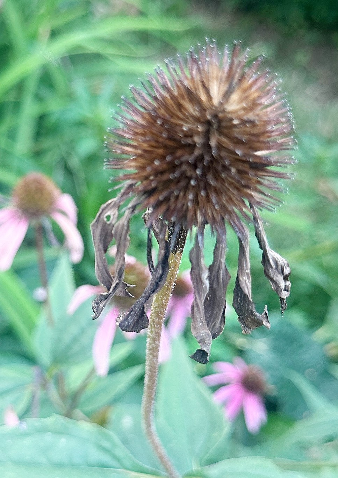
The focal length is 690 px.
how far the curled dry petal at (208, 295) from the drooping dried petal at (102, 245)
A. 0.03 metres
B. 0.06 metres
Answer: A
How much distance lies between point (224, 144) and the purple coneflower cone at (200, 180), point to point? Give it in meters. A rough figure will do.
Answer: 0.01 metres
need distance point (207, 127) to point (176, 360)
A. 0.17 metres
B. 0.08 metres
Answer: B
i need the depth for the drooping dried petal at (102, 245)
A. 0.16 metres
B. 0.11 metres
Answer: A
How far from the camera would you say the curled dry petal at (208, 295) is?
A. 0.26 metres
B. 0.15 metres
C. 0.09 metres
D. 0.05 metres
Answer: B
